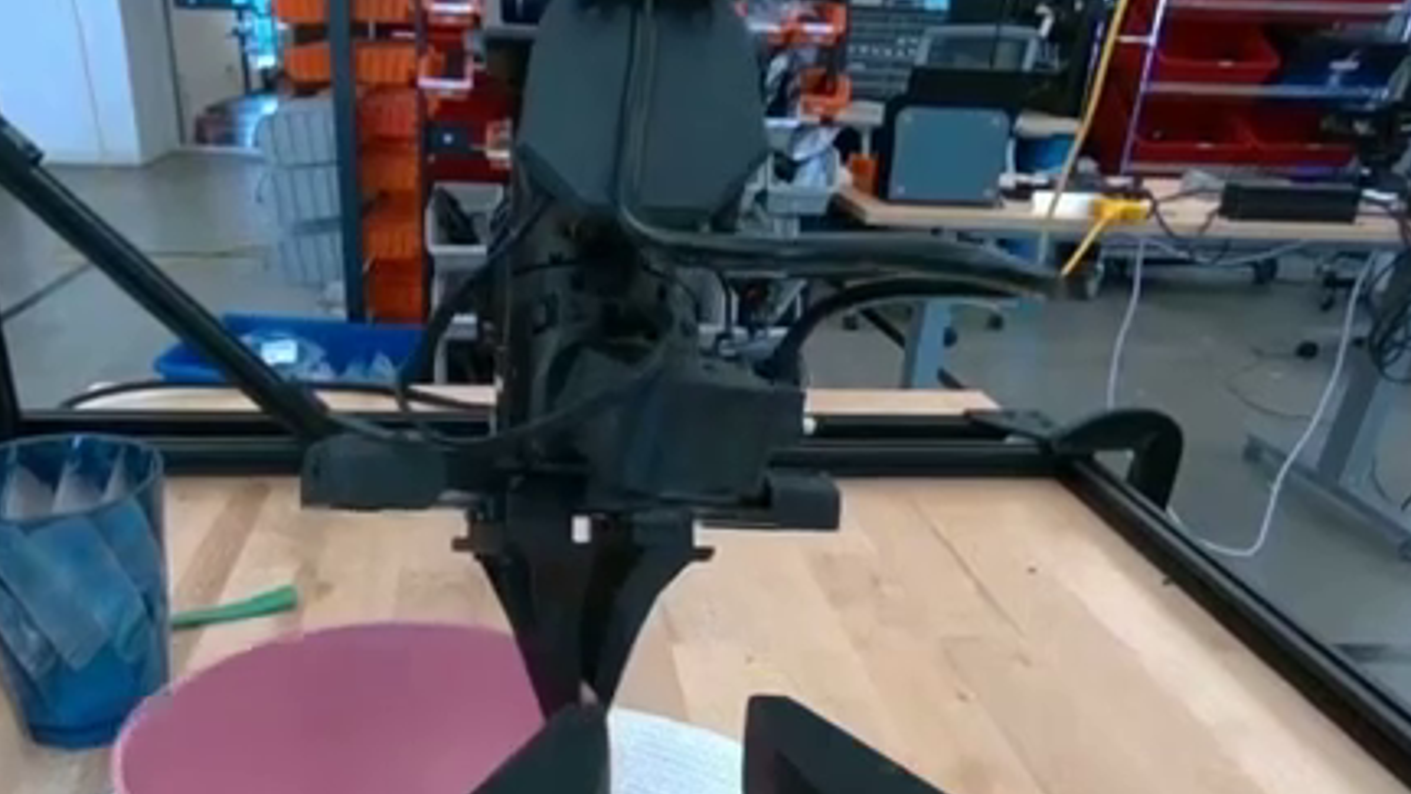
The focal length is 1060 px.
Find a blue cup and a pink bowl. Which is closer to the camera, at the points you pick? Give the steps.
Blue cup: at (47, 485), depth ≈ 46.5 cm
Pink bowl: at (308, 753), depth ≈ 39.1 cm
Depths: 39.1 < 46.5
Answer: pink bowl
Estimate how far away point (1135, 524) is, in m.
0.65
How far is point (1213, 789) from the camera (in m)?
0.44
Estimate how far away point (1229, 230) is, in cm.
216.0
